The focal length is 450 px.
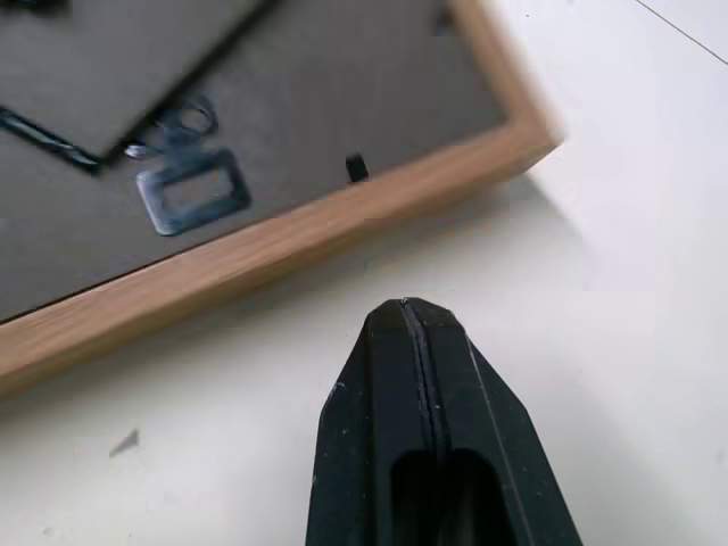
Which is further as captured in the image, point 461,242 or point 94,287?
point 461,242

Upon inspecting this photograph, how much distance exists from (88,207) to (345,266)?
67 mm

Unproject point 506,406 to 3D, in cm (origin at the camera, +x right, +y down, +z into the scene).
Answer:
(2.2, 2.0, 6.5)

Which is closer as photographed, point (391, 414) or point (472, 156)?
point (391, 414)

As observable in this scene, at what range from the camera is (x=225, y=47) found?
0.411 feet

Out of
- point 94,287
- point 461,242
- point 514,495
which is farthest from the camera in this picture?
point 461,242

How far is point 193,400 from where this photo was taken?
0.113 m

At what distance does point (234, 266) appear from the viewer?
0.103 meters

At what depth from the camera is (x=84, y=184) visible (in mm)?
107

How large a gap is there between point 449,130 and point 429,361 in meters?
0.075

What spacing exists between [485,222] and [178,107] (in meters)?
0.094

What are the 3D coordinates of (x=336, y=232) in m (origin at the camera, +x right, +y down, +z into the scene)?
(-0.005, -0.010, 0.107)

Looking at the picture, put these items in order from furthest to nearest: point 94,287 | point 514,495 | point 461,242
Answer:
point 461,242
point 94,287
point 514,495

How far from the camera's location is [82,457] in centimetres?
10.7

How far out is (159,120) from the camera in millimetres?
115

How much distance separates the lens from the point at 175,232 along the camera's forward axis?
10.7 centimetres

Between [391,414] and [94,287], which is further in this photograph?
[94,287]

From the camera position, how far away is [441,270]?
5.23 inches

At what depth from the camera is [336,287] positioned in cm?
12.8

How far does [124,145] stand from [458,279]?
0.097 metres

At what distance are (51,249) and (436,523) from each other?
0.099 meters

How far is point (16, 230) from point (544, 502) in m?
0.120

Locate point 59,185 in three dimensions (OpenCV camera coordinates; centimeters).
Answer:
(-7.1, -2.1, 10.6)
